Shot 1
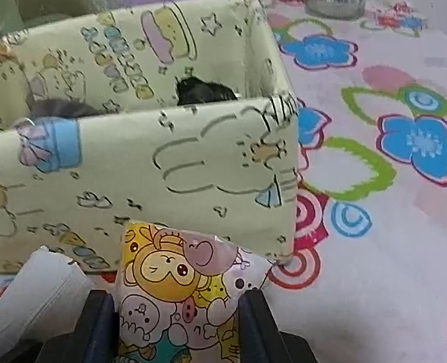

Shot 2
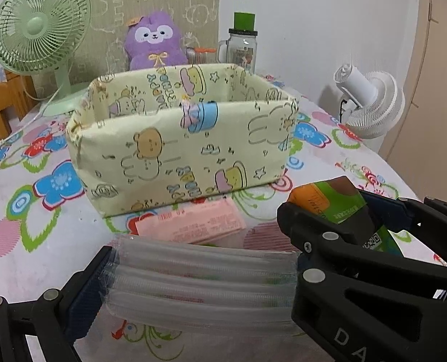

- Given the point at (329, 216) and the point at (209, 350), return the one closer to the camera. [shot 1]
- Of the point at (209, 350) and the point at (329, 216), the one nearer the lens is the point at (209, 350).
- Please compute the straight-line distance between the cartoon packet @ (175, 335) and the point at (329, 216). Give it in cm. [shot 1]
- The estimated distance from the point at (329, 216) to the cartoon packet @ (175, 335) is 14.3 cm.
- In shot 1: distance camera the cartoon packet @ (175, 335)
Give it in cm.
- Seen from the camera, the cartoon packet @ (175, 335) lies at a depth of 11.1 cm.
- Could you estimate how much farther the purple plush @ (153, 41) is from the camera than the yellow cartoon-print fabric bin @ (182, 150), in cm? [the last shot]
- Subtracting the depth of the yellow cartoon-print fabric bin @ (182, 150) from that of the purple plush @ (153, 41) gives 25.0 cm.
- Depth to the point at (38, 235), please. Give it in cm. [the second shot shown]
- From the lens, the point at (38, 235) is about 16.1 cm away.
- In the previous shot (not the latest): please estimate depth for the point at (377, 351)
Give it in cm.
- The range from the camera to the point at (377, 351) is 16.7 cm.
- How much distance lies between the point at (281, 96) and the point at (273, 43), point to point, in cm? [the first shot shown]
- Between the point at (281, 96) and the point at (273, 43), the distance is 5.1 cm.
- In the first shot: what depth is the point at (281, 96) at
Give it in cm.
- The camera depth at the point at (281, 96) is 14.7 cm.
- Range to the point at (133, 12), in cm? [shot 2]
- The camera is separated from the point at (133, 12) by 42.1 cm.
